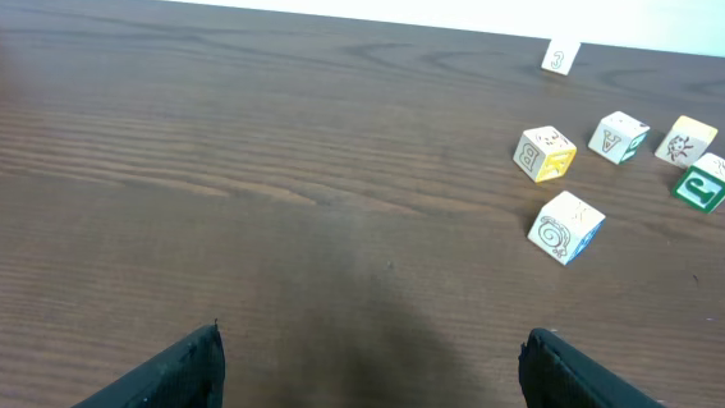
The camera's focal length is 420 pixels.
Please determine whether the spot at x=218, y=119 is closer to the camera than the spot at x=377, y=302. No
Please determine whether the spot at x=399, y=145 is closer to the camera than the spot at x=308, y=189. No
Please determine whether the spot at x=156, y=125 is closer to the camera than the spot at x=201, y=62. Yes
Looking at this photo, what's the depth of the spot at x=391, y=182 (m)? About 0.312 m
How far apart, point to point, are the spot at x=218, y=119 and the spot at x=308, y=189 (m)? About 0.119 m
